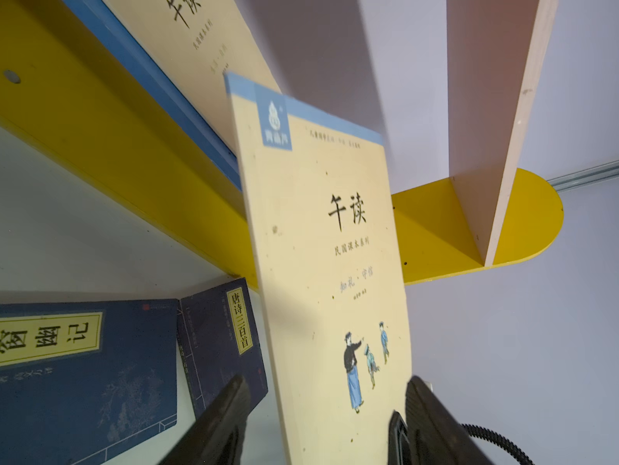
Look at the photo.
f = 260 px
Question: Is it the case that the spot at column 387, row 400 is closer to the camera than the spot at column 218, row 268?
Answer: Yep.

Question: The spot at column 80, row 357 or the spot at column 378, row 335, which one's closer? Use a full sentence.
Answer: The nearer to the camera, of the spot at column 378, row 335 and the spot at column 80, row 357, is the spot at column 378, row 335.

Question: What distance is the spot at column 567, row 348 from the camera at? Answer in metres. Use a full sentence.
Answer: The distance between the camera and the spot at column 567, row 348 comes out to 0.600 meters.

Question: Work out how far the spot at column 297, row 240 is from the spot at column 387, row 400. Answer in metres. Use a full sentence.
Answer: The spot at column 297, row 240 and the spot at column 387, row 400 are 0.154 meters apart.

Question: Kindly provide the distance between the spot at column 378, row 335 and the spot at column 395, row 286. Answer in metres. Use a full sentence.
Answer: distance from the spot at column 378, row 335 to the spot at column 395, row 286 is roughly 0.053 meters

